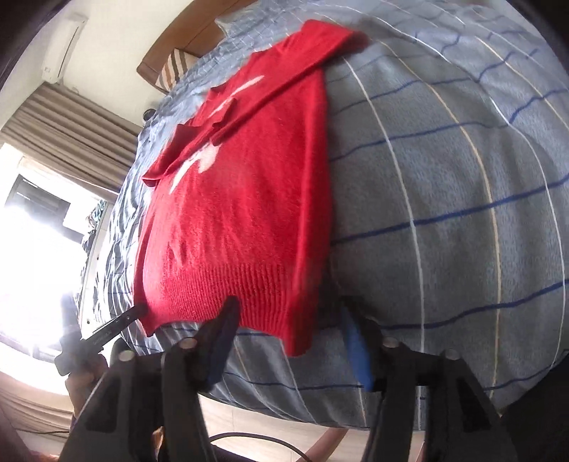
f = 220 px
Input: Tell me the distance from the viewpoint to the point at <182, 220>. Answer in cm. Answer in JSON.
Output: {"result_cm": 21.0}
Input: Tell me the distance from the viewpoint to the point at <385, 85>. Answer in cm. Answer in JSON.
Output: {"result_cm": 12.4}
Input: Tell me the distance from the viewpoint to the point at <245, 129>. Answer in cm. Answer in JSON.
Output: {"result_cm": 20.7}
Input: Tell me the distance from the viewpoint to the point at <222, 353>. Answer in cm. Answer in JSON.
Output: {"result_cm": 8.8}
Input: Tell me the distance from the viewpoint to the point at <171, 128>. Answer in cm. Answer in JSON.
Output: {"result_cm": 59.5}
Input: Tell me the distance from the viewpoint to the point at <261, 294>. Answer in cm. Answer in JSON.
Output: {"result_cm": 14.1}
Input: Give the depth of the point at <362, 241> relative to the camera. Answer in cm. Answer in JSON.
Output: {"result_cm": 11.4}
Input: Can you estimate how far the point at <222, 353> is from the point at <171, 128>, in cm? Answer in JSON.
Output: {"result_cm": 76.4}
